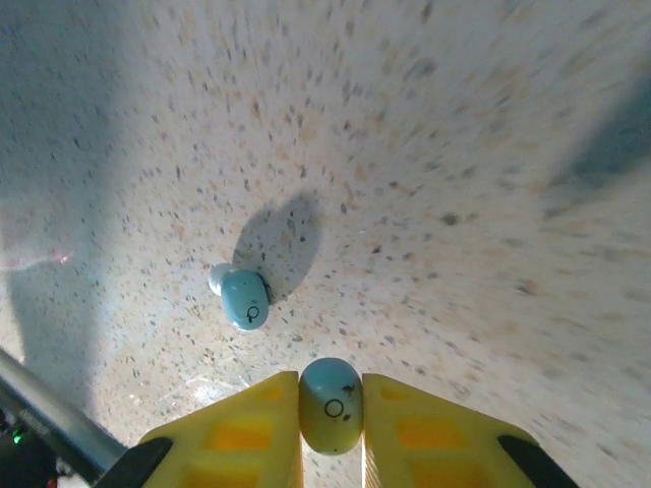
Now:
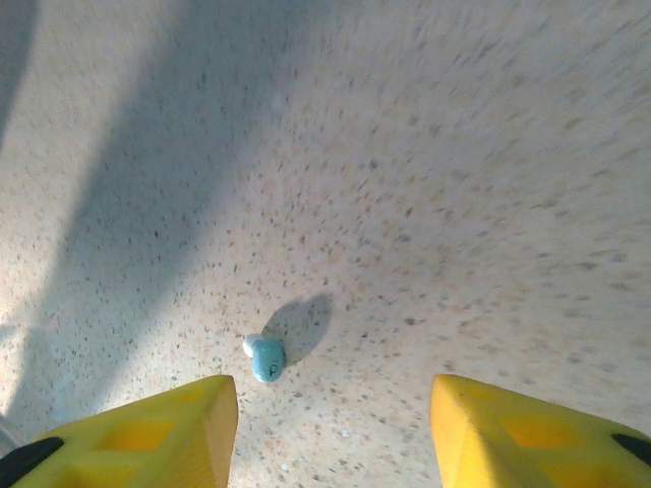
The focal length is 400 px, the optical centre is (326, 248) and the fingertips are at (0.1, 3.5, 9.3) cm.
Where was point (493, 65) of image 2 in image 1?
out of view
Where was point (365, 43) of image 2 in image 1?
out of view
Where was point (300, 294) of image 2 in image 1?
[270, 197]
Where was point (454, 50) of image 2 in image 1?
out of view
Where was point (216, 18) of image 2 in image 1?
out of view
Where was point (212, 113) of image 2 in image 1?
out of view
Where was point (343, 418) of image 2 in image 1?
[363, 367]
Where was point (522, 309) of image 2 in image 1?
out of view
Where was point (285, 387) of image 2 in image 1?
[279, 330]
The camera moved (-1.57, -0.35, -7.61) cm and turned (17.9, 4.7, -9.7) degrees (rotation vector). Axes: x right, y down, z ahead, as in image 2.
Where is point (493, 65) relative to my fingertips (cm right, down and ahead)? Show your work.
In image 1: out of view, so can't triangulate
Depth ≈ 16.6 cm
Right of the camera = (x - centre x) · depth / focal length = (493 - 326) · 16.6 / 400 = 6.9 cm
Down from the camera = (y - centre y) · depth / focal length = (65 - 248) · 16.6 / 400 = -7.6 cm
Offset = (right, down, depth) - fingertips = (6.9, -7.6, 16.6) - (0.1, 3.5, 9.3) = (6.8, -11.1, 7.3) cm
Would the fingertips close on that exact spot? no
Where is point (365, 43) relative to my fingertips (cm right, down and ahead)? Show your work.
In image 1: out of view, so can't triangulate
Depth ≈ 19.7 cm
Right of the camera = (x - centre x) · depth / focal length = (365 - 326) · 19.7 / 400 = 1.9 cm
Down from the camera = (y - centre y) · depth / focal length = (43 - 248) · 19.7 / 400 = -10.1 cm
Offset = (right, down, depth) - fingertips = (1.9, -10.1, 19.7) - (0.1, 3.5, 9.3) = (1.8, -13.6, 10.4) cm
Would the fingertips close on that exact spot? no
